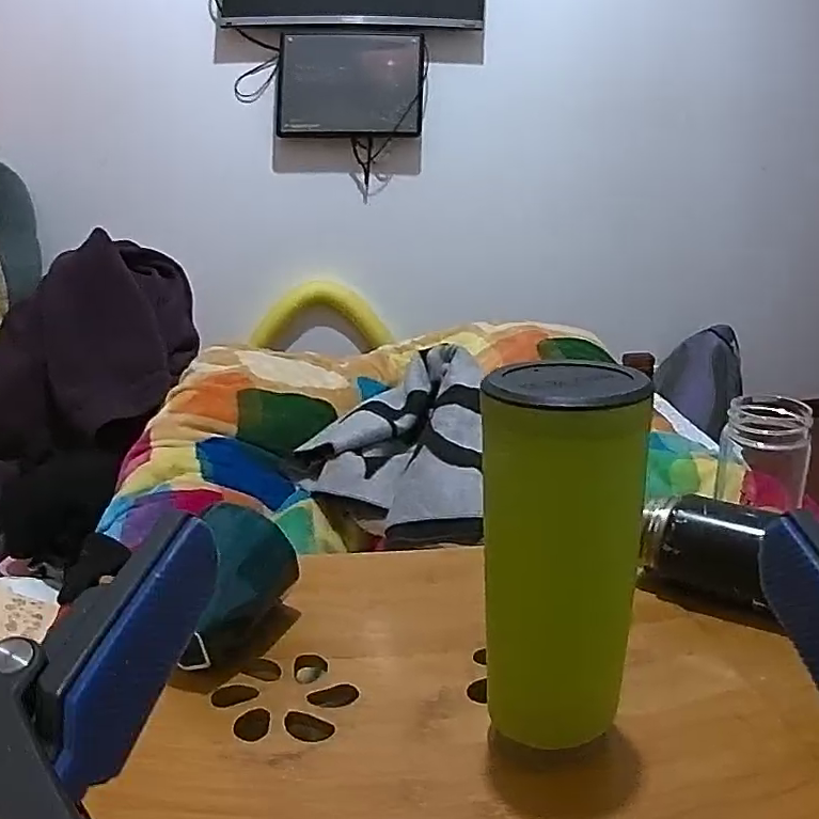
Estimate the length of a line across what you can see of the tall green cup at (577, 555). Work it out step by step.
Real size: about 5.9 cm
Endpoints: (485, 555), (638, 555)
Apparent size = 638 - 485 = 153 px
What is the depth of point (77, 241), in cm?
164.0
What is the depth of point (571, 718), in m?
0.24
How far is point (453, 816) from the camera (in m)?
0.22
